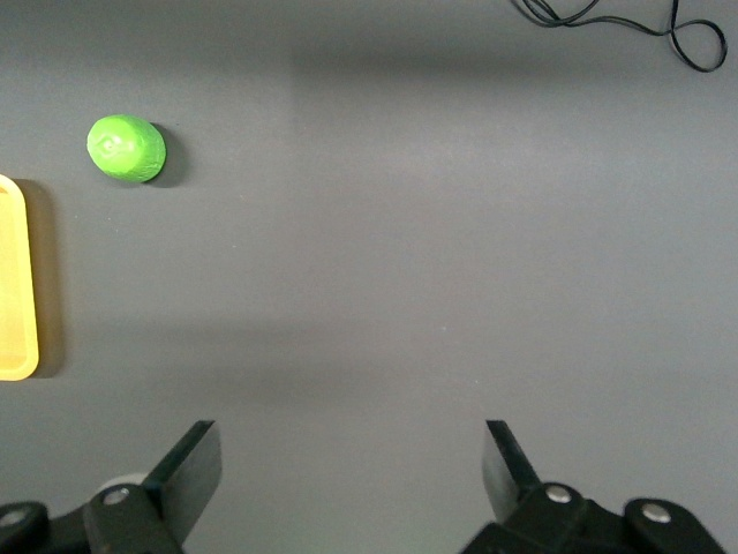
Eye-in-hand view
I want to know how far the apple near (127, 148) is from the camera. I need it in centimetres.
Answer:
Its depth is about 49.6 cm.
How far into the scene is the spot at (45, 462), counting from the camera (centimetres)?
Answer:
The spot at (45, 462) sits about 62.6 cm away.
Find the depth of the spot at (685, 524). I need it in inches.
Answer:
Its depth is about 3.6 in.
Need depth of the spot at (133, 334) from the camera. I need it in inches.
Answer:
I'd say 23.4 in.
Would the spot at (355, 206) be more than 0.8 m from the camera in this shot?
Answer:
no
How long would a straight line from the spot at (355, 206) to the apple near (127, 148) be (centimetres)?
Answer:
The distance is about 26.8 cm.
